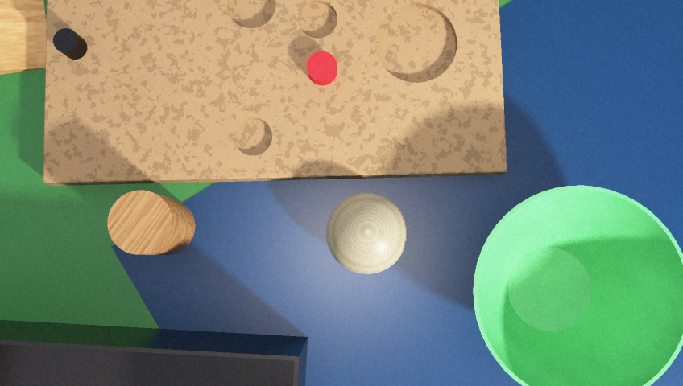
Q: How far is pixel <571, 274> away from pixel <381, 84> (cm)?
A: 13 cm
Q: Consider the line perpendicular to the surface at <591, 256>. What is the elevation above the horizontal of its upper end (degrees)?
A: 38 degrees
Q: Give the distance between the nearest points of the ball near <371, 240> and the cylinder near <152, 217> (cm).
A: 6 cm
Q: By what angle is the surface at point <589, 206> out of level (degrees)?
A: 65 degrees
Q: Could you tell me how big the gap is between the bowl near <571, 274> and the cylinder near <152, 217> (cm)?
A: 13 cm
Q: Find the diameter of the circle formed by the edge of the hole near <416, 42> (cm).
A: 4 cm
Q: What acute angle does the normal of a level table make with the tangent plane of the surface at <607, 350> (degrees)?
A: 33 degrees
